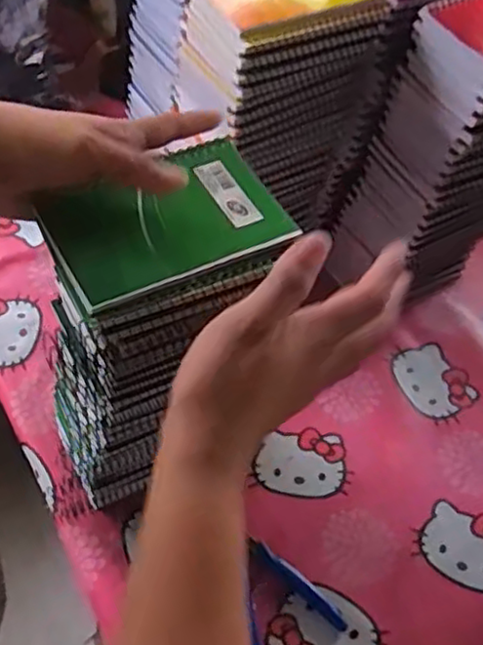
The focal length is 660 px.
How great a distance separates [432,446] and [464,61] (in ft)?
1.094

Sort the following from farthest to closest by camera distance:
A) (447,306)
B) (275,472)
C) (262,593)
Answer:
(447,306), (275,472), (262,593)

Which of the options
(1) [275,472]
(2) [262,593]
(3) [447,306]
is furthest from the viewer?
(3) [447,306]

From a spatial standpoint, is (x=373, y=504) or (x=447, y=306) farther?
(x=447, y=306)

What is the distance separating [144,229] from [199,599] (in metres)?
0.197

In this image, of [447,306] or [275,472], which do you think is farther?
[447,306]

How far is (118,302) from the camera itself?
342mm

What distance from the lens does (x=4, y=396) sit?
1.966 feet

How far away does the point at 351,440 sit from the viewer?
641 millimetres

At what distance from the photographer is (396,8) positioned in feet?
1.839

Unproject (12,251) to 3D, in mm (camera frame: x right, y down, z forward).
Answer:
(-251, -76, 701)

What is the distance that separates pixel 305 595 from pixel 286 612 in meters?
0.022

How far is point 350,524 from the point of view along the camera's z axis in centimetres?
59.1

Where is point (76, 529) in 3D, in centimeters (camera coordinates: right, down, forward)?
(-14.1, 17.7, 53.9)

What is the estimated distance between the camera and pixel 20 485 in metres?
1.260

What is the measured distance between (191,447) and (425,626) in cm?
34.7

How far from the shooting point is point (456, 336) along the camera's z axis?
73.1cm

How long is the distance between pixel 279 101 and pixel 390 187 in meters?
0.144

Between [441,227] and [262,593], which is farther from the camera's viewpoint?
[441,227]

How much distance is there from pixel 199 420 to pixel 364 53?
1.262 ft

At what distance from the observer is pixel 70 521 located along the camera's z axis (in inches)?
21.25

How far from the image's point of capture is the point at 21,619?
117.2cm

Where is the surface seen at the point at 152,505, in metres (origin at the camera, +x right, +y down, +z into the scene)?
(-0.045, 0.092, 0.322)
